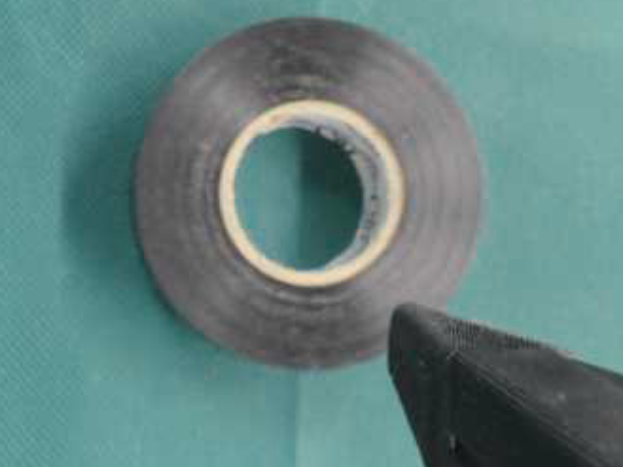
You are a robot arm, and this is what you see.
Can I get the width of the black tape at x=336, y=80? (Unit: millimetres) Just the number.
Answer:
70
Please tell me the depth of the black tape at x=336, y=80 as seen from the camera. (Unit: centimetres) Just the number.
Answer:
24.2
